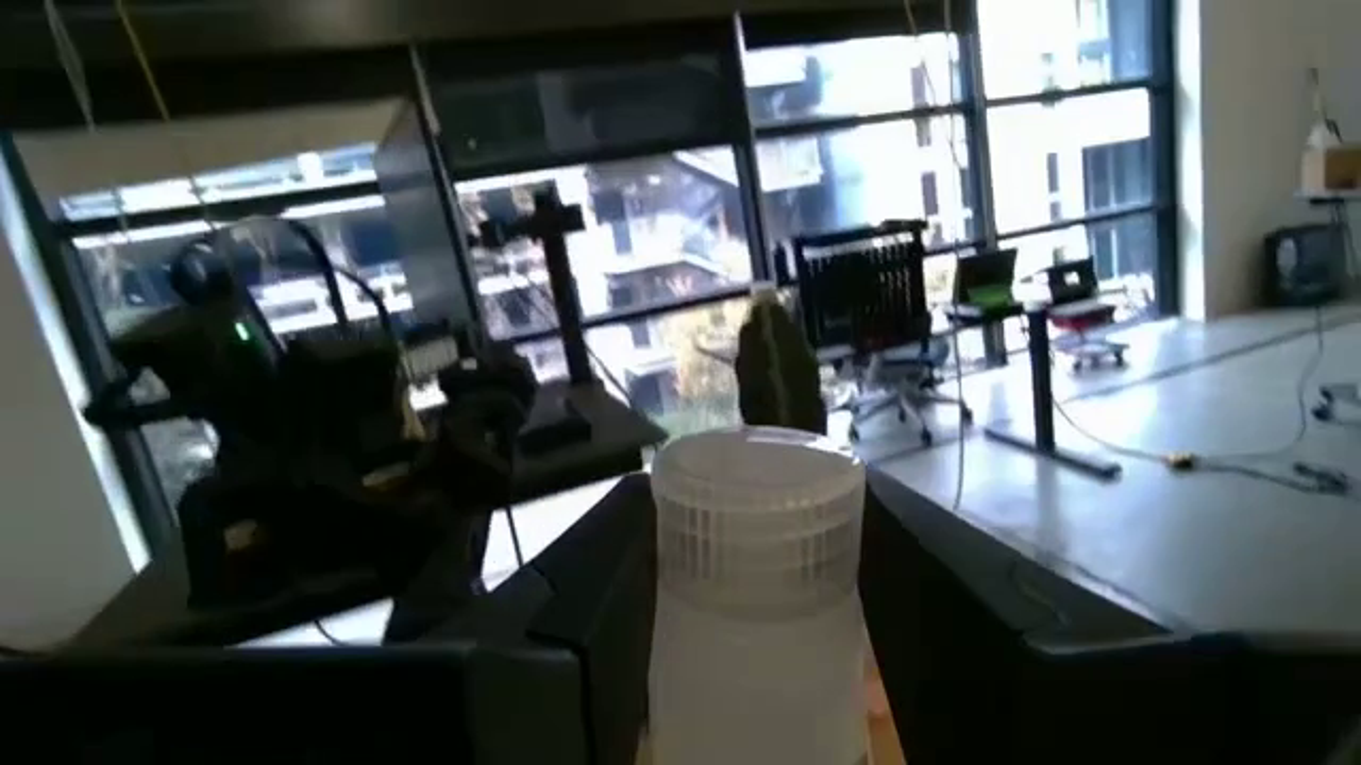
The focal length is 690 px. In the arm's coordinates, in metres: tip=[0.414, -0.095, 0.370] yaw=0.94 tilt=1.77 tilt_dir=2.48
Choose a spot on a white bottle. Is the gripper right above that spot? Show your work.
White bottle: pixel (758, 564)
Where the gripper would land: (759, 501)
Gap right in the image ≈ -0.003 m
Gap up in the image ≈ -0.018 m
Image right, in the arm's axes = (cos(yaw), sin(yaw)) = (cos(0.94), sin(0.94)) = (0.590, 0.808)
Image up, in the arm's axes = (-sin(yaw), cos(yaw)) = (-0.808, 0.590)
Move = gap right × image right + gap up × image up = -0.003 × (0.590, 0.808) + (-0.018) × (-0.808, 0.590) = (0.013, -0.013) m
Goal = tip + move = (0.414, -0.095) + (0.013, -0.013) = (0.427, -0.108) m
Distance to move = √(0.013² + (-0.013)²) = 0.018 m
Lined up (within 0.02 m)? 0.018 < 0.02, so yes
